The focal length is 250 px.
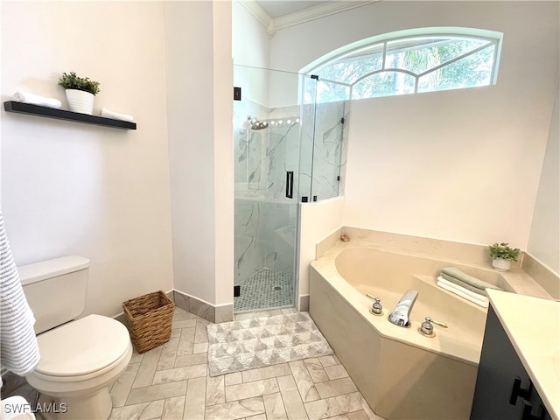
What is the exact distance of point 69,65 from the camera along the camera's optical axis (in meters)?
1.49

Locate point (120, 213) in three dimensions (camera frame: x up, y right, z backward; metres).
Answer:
(-0.03, -1.21, -1.87)

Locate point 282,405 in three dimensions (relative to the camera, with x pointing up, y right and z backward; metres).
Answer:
(-1.12, 0.01, -1.42)

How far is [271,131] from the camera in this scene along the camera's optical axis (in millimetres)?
2865

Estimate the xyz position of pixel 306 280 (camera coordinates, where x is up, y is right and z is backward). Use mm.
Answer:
(-659, 250, -2318)

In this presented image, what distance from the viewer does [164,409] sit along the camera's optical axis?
4.50ft

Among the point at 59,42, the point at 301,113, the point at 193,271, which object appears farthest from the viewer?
the point at 301,113

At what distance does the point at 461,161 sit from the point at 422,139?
0.39 m

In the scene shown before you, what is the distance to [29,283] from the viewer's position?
1.26 metres

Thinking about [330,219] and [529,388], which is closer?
[529,388]

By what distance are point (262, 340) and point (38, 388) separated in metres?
1.26

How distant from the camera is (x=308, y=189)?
2.47 metres

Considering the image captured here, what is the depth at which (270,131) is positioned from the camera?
2865 mm

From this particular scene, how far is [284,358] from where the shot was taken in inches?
69.0

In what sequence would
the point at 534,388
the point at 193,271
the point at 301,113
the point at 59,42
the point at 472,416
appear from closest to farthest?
the point at 534,388 → the point at 472,416 → the point at 59,42 → the point at 193,271 → the point at 301,113

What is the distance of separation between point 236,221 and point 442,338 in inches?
71.8

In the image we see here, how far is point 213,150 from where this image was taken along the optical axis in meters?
1.89

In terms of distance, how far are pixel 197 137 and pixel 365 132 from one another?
168cm

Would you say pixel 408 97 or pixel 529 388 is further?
pixel 408 97

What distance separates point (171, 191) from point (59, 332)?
1195 mm

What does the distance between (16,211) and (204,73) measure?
4.70 feet

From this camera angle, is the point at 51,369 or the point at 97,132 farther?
the point at 97,132

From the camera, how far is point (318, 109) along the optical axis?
2.63 m
